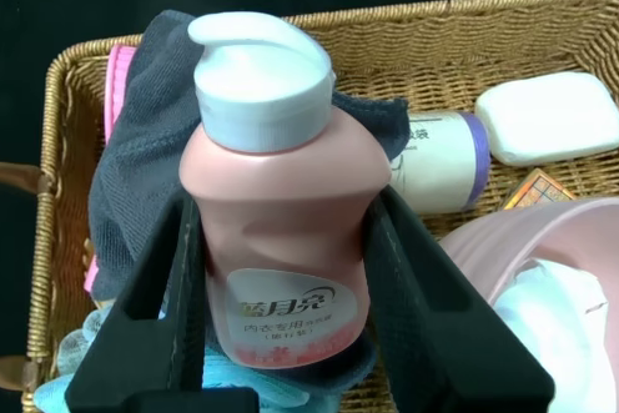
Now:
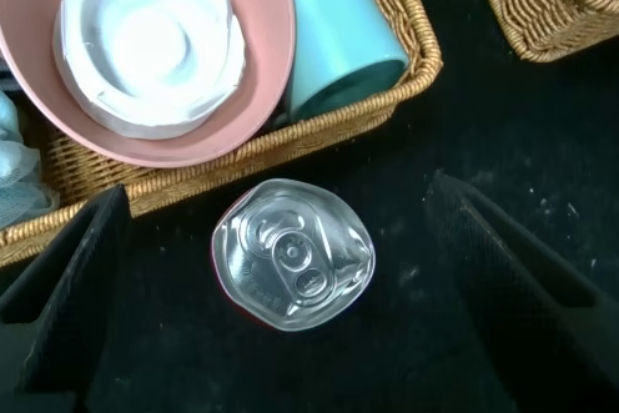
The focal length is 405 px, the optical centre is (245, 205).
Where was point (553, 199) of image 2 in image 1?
out of view
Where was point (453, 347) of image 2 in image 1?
out of view
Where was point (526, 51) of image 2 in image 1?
out of view
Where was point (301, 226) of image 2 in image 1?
out of view
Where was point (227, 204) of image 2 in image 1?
out of view
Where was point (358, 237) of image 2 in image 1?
out of view
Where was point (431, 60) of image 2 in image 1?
out of view
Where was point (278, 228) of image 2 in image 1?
out of view
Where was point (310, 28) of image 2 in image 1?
out of view
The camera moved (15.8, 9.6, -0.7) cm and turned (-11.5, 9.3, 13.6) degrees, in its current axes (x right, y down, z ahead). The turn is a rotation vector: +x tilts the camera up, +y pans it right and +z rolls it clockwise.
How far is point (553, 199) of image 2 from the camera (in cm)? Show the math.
Same point in image 1: out of view, so can't triangulate
Estimated depth ≈ 30.0 cm
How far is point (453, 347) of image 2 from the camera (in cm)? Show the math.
Same point in image 1: out of view, so can't triangulate
Estimated depth ≈ 28.2 cm
